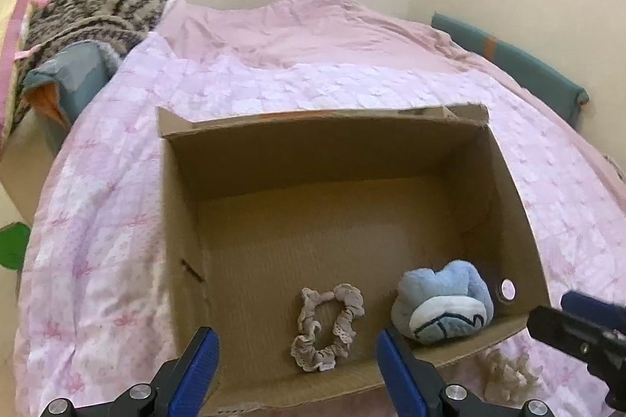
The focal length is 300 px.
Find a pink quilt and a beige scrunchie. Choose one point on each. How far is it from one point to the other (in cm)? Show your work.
Pink quilt: at (95, 315), depth ≈ 25.1 cm
Beige scrunchie: at (310, 359), depth ≈ 24.0 cm
Offset in the image plane ≈ 21.6 cm
Depth offset = 25.1 - 24.0 = 1.1 cm
Straight-line distance = √(offset in the image plane² + depth offset²) = √(21.6² + 1.1²) = 21.6 cm
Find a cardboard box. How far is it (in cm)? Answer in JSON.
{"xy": [286, 202], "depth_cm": 29.3}
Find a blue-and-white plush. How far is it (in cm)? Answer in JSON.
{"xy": [436, 306], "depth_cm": 20.9}
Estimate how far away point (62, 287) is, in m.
0.252
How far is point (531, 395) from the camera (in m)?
0.204
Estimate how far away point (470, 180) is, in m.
0.272
